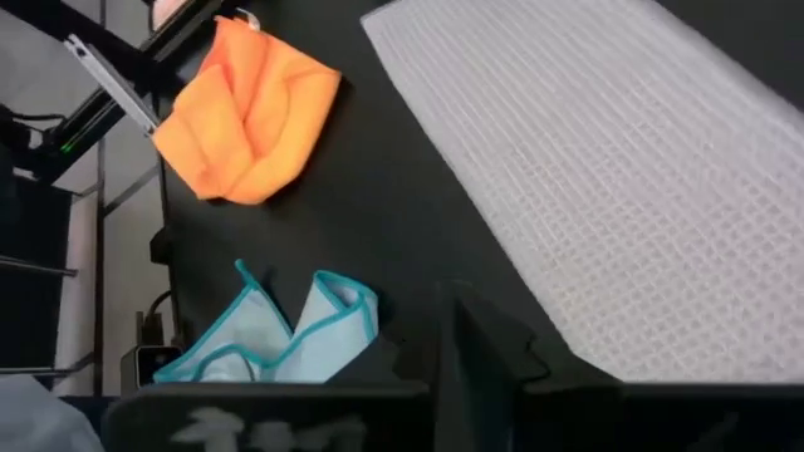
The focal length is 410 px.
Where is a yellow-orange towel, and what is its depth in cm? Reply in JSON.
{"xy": [235, 137], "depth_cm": 39.9}
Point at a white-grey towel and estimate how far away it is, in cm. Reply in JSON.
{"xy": [621, 148], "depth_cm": 26.0}
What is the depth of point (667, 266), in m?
0.230
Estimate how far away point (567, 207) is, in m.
0.265
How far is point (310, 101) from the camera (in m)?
0.385
